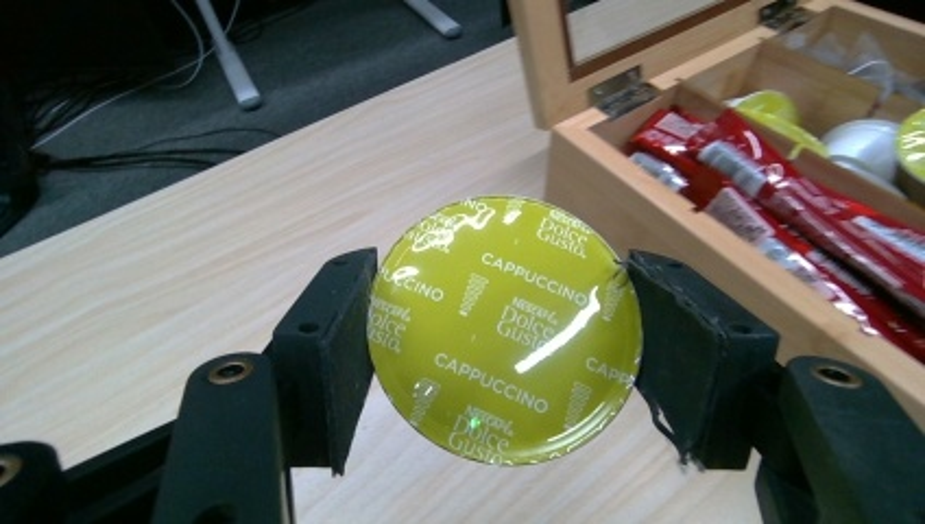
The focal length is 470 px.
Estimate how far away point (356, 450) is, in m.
0.21
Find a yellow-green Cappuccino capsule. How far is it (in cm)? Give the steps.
Pixel: (502, 328)
Edge pixels: (367, 330), (642, 330)
Apparent size = 642 - 367 = 275 px
True size ~ 4.7 cm
Depth = focal length * true size / apparent size = 470 * 4.7 / 275 = 8.0 cm
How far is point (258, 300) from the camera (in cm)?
26.9
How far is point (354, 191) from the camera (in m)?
0.32
